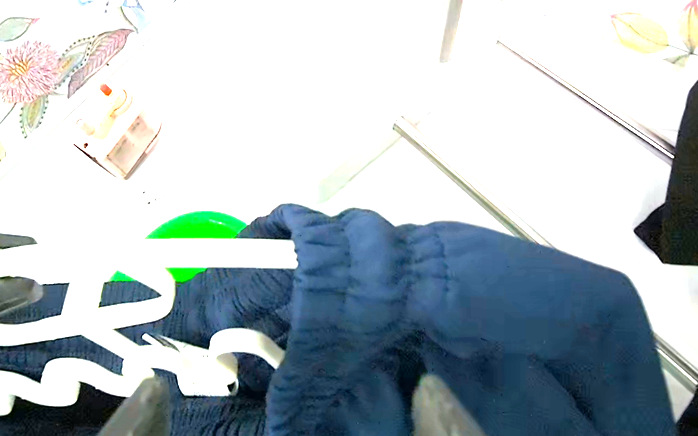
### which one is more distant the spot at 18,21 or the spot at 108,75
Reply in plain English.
Looks like the spot at 108,75.

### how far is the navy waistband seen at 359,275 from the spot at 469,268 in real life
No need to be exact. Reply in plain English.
Roughly 3 cm in a straight line.

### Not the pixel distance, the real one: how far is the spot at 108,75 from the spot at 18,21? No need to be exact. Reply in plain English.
I'd say 12 cm.

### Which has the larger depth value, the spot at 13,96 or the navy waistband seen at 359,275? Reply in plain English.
The spot at 13,96, it's more distant.

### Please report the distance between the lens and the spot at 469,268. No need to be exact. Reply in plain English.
I'd say 14 cm.

